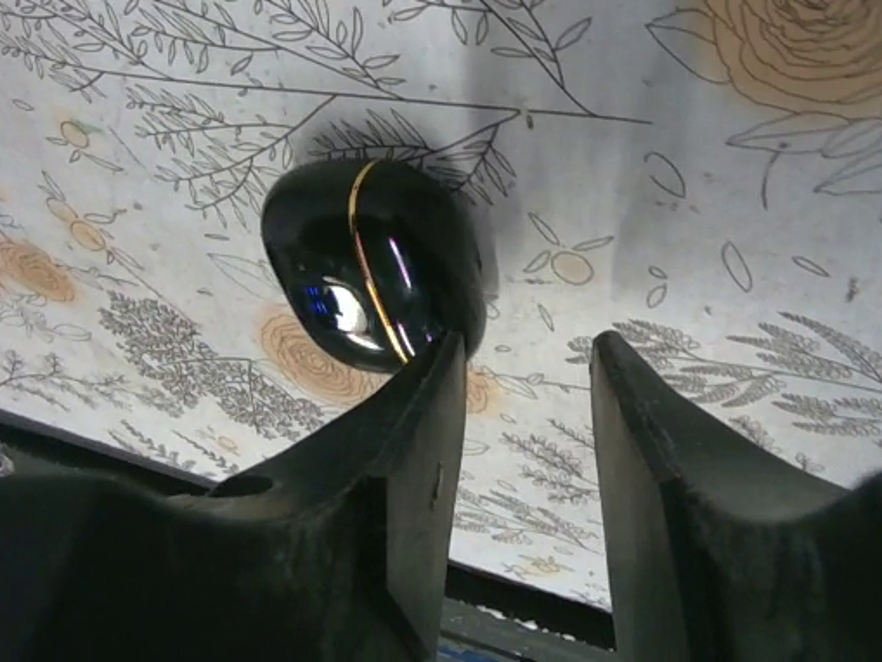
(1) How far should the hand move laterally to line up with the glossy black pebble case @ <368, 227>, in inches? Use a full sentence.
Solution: For the fingers to line up with the glossy black pebble case @ <368, 227>, the hand should shift 1.2 in left.
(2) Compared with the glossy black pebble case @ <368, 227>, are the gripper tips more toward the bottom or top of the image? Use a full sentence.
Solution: The gripper tips are closer to the bottom edge than the glossy black pebble case @ <368, 227>.
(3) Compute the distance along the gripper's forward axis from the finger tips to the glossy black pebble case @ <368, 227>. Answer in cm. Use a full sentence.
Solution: Measured along the approach axis, the fingertips are short of the glossy black pebble case @ <368, 227> by 1.5 cm.
